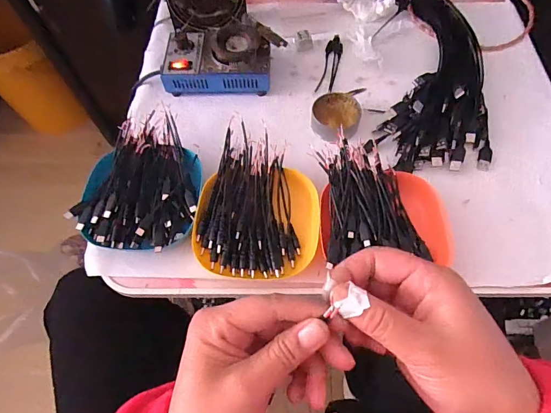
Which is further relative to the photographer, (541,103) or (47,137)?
(47,137)

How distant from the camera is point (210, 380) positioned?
209 millimetres

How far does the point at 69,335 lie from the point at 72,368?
37 mm

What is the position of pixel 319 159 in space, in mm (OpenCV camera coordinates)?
(50, -54, 442)

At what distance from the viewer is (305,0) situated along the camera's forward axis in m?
0.631

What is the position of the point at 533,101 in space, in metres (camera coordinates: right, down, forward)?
(0.353, -0.143, 0.525)

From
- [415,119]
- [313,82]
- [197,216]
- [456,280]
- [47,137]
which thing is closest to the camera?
[456,280]

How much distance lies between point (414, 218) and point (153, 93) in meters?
0.404

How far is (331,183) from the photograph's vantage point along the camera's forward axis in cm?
43.0

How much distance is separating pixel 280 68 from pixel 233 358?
0.467m

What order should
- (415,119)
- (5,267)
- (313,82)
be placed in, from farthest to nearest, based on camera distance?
(5,267)
(313,82)
(415,119)

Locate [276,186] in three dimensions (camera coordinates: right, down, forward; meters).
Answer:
(0.001, -0.024, 0.451)

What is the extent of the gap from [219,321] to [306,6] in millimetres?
575

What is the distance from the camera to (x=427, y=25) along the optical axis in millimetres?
604

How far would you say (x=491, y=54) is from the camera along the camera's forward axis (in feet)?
1.862

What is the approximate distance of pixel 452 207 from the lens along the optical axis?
453 millimetres

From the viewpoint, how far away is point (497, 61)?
56.1 centimetres

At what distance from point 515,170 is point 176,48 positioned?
48.5 cm

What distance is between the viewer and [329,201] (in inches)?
16.73

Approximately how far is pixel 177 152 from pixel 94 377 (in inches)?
11.47

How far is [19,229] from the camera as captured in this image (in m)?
1.396

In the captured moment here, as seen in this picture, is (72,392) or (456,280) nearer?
(456,280)
